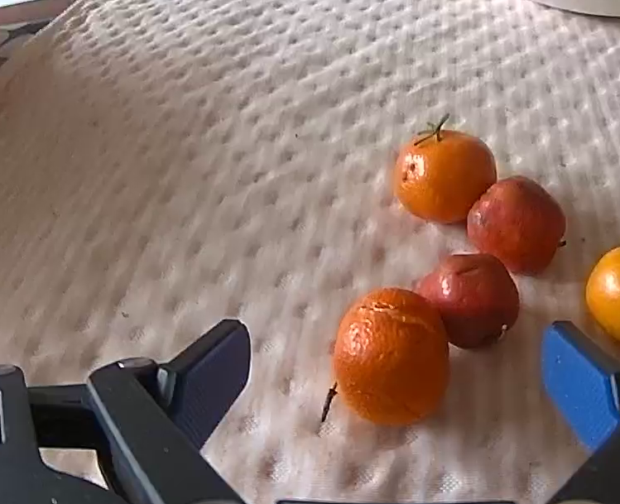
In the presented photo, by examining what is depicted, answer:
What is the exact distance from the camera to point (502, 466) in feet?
0.549

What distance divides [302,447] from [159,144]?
18.5 cm

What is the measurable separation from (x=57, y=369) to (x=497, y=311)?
6.18 inches

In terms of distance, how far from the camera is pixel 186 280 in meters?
0.241

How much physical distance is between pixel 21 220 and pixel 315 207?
14.6 centimetres

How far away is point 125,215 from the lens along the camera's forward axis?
272 mm

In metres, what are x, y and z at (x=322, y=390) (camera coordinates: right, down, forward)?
(0.003, 0.045, 0.196)

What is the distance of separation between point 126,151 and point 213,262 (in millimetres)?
101

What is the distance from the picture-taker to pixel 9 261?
0.261 m

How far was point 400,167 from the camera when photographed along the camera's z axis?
0.233 m

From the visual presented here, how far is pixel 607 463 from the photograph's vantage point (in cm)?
6.9

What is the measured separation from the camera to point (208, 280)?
23.9 centimetres

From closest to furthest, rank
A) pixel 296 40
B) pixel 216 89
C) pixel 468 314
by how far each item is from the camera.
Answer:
pixel 468 314 < pixel 216 89 < pixel 296 40

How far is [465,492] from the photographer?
0.163 m

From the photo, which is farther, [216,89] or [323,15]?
[323,15]

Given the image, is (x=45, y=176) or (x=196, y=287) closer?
(x=196, y=287)

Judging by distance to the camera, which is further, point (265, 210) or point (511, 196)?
point (265, 210)

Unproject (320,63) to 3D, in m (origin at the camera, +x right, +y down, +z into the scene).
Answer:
(0.005, -0.111, 0.353)

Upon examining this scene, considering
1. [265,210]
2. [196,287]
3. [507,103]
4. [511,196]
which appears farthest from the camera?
[507,103]

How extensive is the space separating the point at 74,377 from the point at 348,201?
0.434ft

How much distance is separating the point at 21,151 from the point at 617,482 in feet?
1.126

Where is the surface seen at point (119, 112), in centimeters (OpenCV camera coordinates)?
(-11.1, -7.8, 33.9)

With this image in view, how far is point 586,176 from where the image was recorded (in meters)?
0.247
